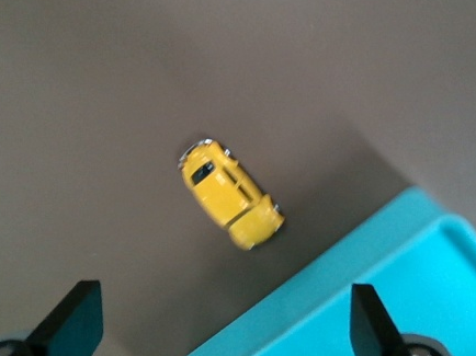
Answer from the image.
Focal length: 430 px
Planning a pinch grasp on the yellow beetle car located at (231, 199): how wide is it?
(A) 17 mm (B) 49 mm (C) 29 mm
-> (B) 49 mm
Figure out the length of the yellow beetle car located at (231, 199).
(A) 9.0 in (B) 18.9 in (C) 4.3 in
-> (C) 4.3 in
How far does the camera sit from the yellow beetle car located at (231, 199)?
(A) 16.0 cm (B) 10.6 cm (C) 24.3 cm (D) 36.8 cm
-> (D) 36.8 cm
